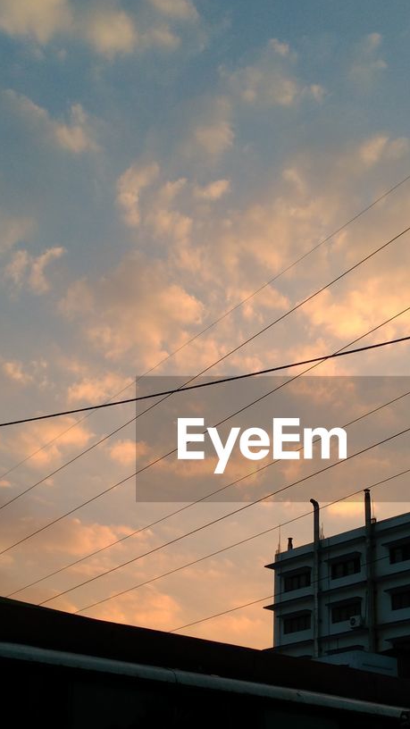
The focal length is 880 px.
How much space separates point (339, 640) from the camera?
61.9 metres

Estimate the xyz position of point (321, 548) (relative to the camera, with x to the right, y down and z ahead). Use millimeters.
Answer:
(8966, 14263, 66393)

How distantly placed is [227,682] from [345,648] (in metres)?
56.3

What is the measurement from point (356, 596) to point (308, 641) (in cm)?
591

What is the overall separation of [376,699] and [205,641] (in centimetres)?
284

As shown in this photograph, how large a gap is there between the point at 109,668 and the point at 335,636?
57988mm

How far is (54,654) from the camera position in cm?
729

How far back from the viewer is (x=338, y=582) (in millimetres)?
64778

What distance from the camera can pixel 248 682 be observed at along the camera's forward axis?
859cm

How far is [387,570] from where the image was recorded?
6147cm

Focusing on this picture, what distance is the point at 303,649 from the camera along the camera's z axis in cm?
6576

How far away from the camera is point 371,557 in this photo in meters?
61.7

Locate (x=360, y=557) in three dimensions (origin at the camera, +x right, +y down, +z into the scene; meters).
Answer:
(11.57, 14.47, 63.84)

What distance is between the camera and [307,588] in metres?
67.1

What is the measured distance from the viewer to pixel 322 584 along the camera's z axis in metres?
66.1

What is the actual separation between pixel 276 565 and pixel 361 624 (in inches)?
559

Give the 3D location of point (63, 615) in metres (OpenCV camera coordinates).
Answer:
(-1.29, 2.31, 7.86)
